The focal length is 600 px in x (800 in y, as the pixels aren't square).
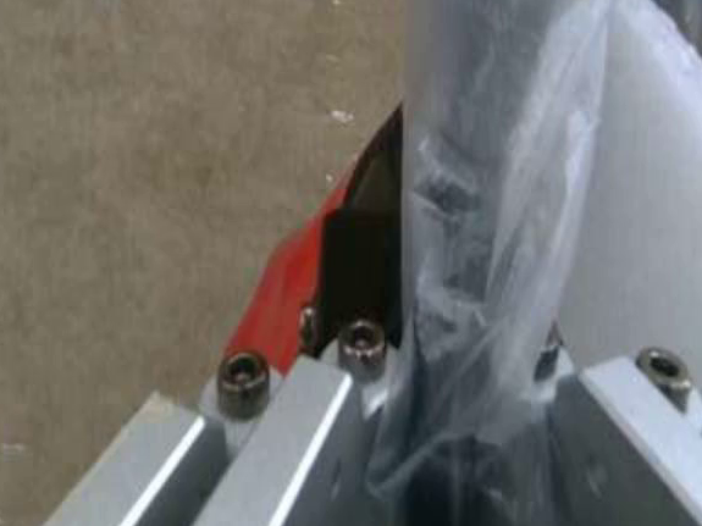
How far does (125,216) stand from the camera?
20.37 inches

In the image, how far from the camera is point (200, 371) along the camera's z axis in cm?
48.0

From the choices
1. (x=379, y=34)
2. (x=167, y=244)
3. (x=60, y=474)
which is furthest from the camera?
(x=379, y=34)

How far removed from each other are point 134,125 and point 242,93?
0.350 feet

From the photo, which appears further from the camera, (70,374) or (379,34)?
(379,34)

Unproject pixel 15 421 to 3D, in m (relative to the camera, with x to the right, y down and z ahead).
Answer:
(-0.244, 0.086, 0.439)

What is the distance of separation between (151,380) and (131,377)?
0.02 meters

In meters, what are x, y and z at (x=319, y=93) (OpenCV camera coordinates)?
(-0.034, -0.134, 0.615)

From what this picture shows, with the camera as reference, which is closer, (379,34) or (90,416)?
(90,416)

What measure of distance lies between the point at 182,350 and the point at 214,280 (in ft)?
0.18

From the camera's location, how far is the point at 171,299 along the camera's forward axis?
0.50 m

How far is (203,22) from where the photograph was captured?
0.62m

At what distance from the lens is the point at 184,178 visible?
0.54 meters

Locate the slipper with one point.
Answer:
(698, 248)

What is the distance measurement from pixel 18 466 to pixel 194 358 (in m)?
0.13

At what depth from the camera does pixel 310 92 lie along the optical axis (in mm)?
613

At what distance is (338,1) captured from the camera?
0.67m

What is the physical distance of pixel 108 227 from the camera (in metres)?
0.51
